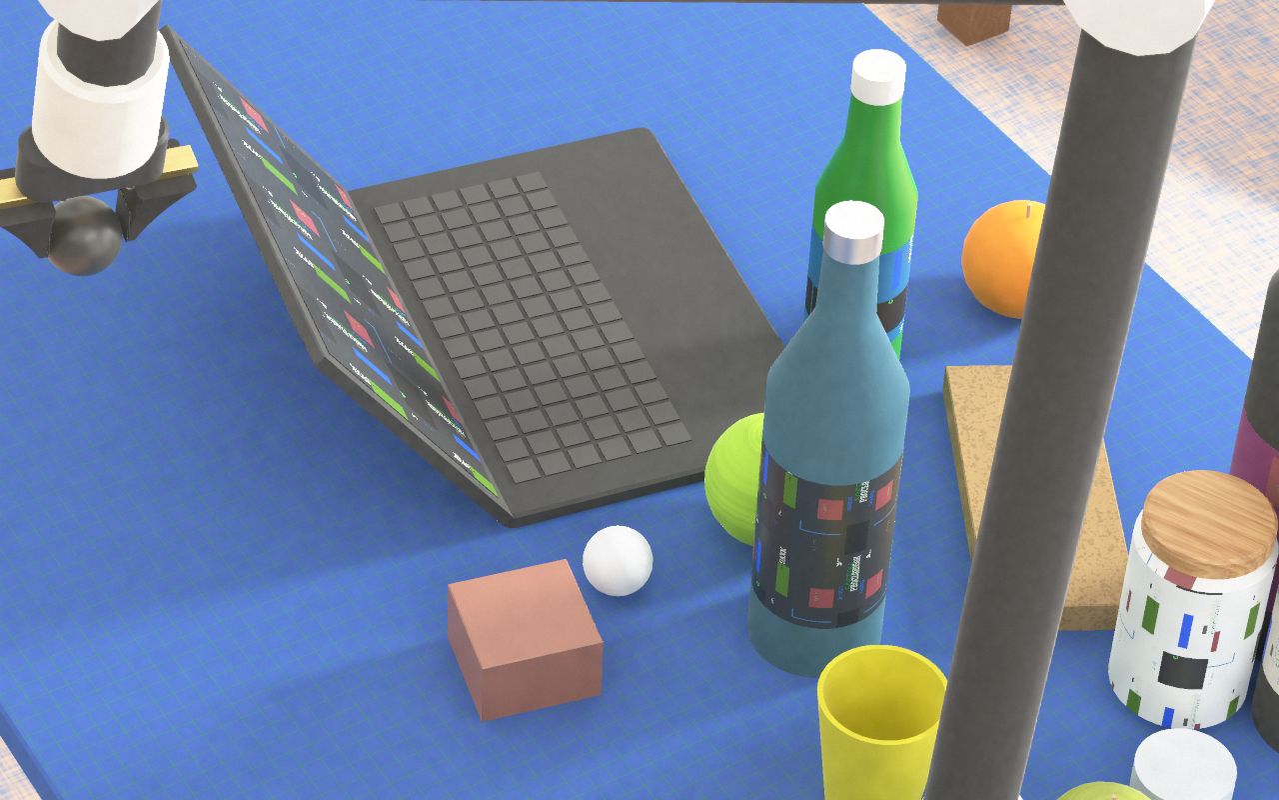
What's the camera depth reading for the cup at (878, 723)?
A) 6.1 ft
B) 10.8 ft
A) 6.1 ft
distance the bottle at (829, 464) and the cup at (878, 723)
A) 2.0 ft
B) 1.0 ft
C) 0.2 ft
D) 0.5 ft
D) 0.5 ft
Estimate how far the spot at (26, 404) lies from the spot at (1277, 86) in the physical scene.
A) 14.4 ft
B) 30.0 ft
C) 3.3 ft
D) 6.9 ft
D) 6.9 ft
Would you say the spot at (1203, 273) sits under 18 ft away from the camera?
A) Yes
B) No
A) Yes
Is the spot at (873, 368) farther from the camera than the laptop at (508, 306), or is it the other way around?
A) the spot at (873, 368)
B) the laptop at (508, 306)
B) the laptop at (508, 306)
